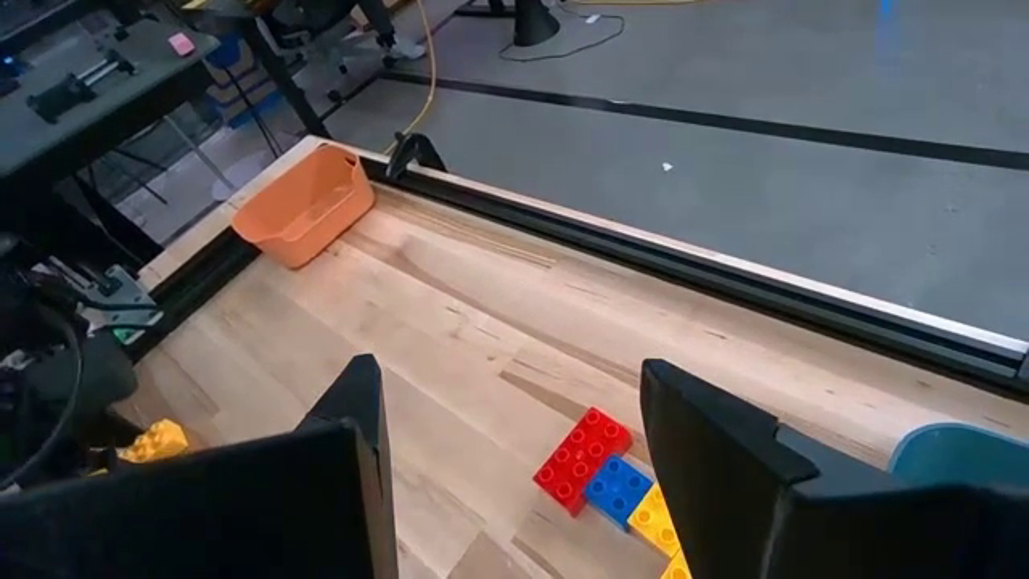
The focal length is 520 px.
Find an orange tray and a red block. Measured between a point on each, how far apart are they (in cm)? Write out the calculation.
Orange tray: at (301, 211), depth ~ 66.2 cm
Red block: at (598, 439), depth ~ 34.1 cm
Gap in the image plane ~ 38.8 cm
Depth gap = 66.2 - 34.1 = 32.1 cm
Straight-line distance = sqrt(gap in the image plane**2 + depth gap**2) = sqrt(38.8**2 + 32.1**2) = 50.4 cm
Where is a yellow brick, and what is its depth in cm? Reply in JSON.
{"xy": [651, 520], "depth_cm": 29.8}
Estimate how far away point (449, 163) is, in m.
2.33
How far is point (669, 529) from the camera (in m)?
0.29
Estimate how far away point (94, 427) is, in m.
0.43
